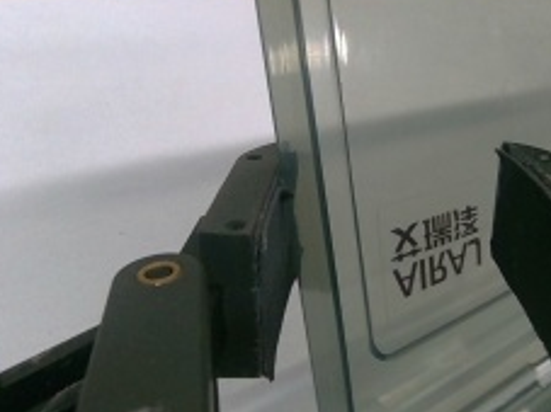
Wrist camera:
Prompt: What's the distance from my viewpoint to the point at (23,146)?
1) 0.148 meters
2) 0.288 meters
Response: 1

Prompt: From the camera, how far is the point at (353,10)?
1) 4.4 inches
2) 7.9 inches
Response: 1

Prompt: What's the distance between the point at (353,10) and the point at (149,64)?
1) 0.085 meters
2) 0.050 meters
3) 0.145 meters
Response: 1

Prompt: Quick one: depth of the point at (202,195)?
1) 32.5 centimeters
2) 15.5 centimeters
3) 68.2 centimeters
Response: 2

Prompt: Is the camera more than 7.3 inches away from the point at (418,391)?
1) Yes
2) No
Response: 2

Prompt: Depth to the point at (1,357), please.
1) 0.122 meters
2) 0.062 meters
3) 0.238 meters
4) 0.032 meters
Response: 1

